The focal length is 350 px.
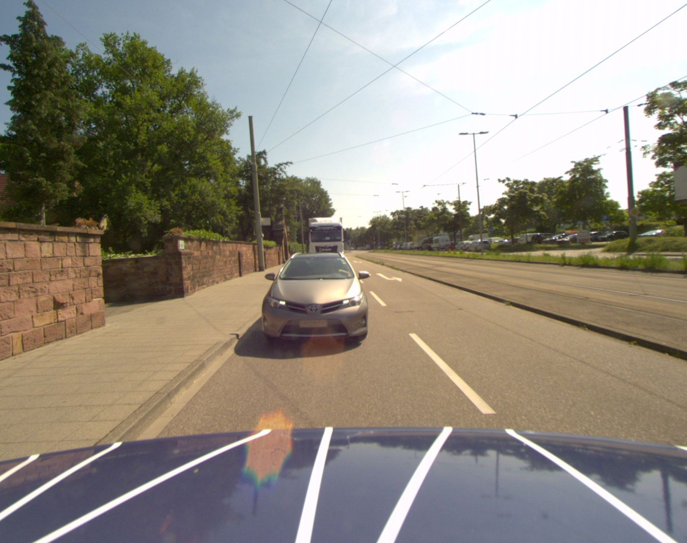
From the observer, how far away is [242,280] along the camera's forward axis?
18.0 metres

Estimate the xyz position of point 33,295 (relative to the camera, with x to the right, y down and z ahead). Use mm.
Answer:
(-4910, 370, 5382)

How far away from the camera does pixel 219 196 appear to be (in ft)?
94.5

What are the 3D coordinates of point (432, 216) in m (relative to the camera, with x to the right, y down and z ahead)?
(18.15, -11.60, 73.26)

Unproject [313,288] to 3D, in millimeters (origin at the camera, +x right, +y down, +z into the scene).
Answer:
(-549, 281, 6209)

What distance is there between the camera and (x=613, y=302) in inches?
344

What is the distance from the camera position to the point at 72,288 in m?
6.25

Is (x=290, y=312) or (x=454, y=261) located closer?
(x=290, y=312)

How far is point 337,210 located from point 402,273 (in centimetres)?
5610

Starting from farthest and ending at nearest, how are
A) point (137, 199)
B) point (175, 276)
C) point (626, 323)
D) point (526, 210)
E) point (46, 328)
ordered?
point (526, 210) > point (137, 199) > point (175, 276) > point (626, 323) > point (46, 328)

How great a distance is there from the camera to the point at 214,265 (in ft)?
49.5

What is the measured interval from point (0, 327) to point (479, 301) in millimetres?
10315

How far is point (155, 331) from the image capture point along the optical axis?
288 inches

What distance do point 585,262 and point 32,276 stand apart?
18757mm

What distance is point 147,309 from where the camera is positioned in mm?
10324

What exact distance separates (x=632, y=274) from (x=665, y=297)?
503cm

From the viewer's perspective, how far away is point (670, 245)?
22.8m

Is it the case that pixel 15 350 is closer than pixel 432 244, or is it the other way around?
pixel 15 350

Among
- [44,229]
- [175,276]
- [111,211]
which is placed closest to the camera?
[175,276]

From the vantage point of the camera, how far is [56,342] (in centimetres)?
583

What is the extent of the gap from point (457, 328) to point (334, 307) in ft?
9.82

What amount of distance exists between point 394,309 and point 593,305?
4.60m
